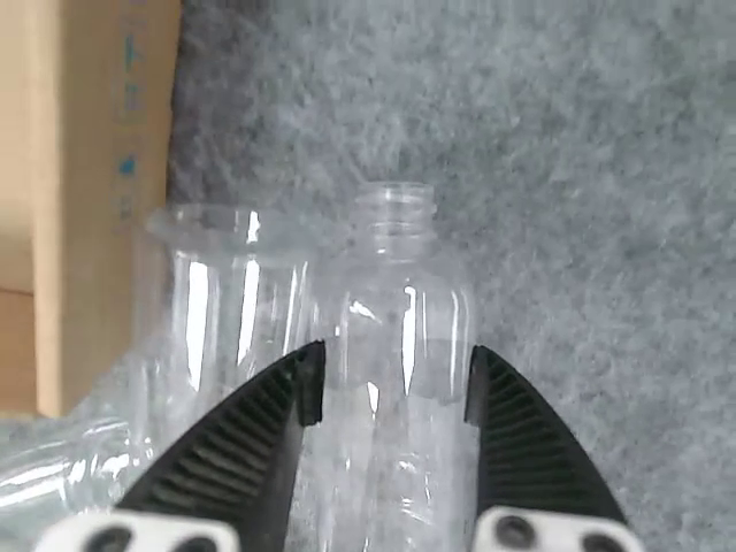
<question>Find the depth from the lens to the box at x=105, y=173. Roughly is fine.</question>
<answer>Approximately 10 cm.</answer>
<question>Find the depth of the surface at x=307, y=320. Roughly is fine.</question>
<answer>Approximately 14 cm.</answer>
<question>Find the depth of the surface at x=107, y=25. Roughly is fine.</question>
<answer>Approximately 9 cm.</answer>
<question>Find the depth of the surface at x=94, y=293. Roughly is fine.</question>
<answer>Approximately 11 cm.</answer>
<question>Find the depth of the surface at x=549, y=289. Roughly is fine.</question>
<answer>Approximately 15 cm.</answer>
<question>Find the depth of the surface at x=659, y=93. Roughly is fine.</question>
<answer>Approximately 14 cm.</answer>
